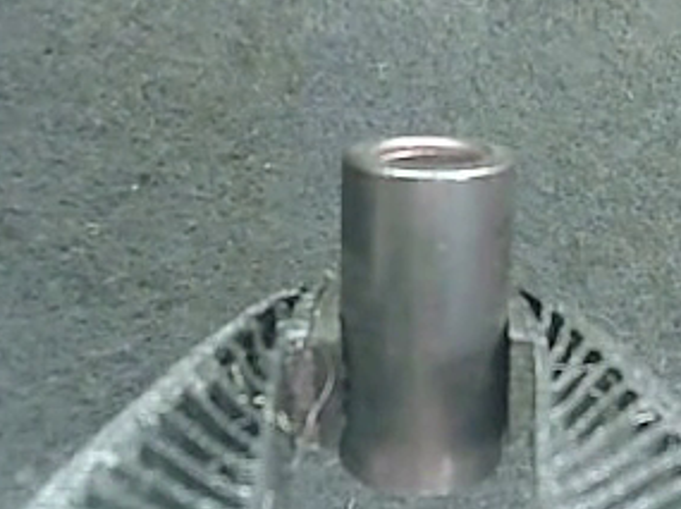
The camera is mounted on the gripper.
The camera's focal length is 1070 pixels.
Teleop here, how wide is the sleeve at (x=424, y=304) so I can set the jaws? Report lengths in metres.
about 0.018 metres
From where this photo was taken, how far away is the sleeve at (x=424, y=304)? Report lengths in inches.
about 4.6 inches
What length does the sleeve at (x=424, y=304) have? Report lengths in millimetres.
about 40 millimetres
